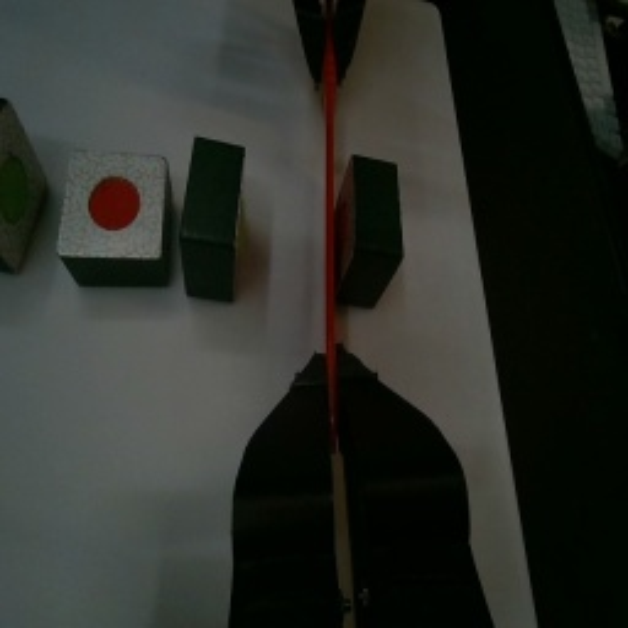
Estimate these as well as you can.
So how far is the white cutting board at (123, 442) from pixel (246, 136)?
Around 0.103m
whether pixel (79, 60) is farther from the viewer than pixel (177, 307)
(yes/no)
Yes
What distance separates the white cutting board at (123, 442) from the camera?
Around 0.123m
